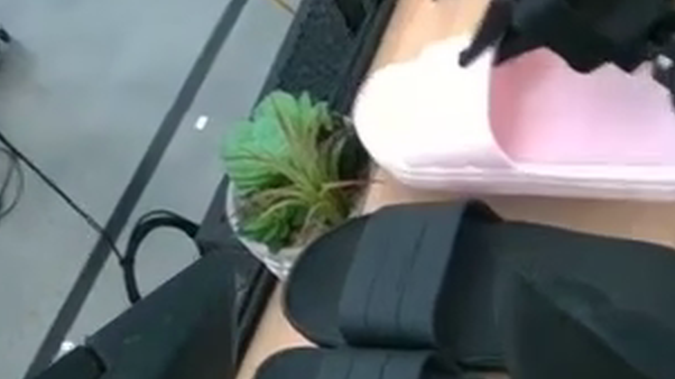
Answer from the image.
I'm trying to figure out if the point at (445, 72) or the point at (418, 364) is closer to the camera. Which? It looks like the point at (418, 364) is nearer.
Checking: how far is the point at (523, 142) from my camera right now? The depth is 44.2 centimeters.
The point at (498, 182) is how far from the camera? Roughly 43.4 centimeters.
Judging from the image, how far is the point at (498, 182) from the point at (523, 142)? I'd say 3.1 centimeters.
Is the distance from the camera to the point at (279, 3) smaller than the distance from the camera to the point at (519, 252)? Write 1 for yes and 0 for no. 0
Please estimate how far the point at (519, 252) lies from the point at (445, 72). About 11.7 centimeters apart.
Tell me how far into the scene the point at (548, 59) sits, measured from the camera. Roughly 45.8 centimeters.
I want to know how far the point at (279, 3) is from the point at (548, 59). 193.1 centimeters
